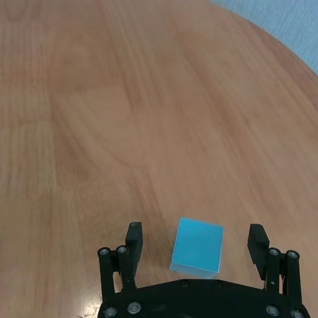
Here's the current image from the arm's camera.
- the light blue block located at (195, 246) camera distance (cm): 16.9
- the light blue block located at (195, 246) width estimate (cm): 3.1
